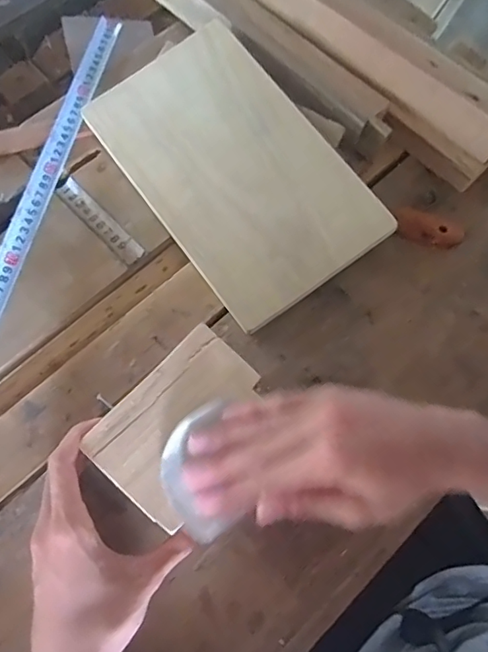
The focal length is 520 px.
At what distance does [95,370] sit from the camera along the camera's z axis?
1.393 ft

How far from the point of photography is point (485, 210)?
20.66 inches

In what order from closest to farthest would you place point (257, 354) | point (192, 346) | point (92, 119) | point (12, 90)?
1. point (192, 346)
2. point (257, 354)
3. point (92, 119)
4. point (12, 90)

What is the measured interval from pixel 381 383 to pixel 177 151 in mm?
275

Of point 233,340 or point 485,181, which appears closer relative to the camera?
point 233,340

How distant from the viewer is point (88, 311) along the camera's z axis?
1.512ft

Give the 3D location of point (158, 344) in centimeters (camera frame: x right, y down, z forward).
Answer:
(-7.3, 1.6, 44.0)

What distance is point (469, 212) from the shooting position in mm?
521

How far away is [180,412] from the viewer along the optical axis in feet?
1.178

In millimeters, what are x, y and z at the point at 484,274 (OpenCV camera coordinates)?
(221, -46, 499)

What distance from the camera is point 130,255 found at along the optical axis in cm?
47.4

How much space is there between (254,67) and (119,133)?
0.140m

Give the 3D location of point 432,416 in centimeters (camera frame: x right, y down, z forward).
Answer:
(12.6, 6.1, 35.3)

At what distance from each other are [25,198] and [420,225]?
360 millimetres

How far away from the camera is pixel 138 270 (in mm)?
476

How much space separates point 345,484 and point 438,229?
0.931 feet

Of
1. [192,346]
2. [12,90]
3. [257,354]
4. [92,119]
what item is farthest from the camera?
[12,90]

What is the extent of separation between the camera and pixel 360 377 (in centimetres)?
45.0

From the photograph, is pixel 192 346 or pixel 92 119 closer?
pixel 192 346

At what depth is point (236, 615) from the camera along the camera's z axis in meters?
0.369

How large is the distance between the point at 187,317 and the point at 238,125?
18.4cm

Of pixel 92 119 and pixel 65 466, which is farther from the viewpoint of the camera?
pixel 92 119

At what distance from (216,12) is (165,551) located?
19.62 inches
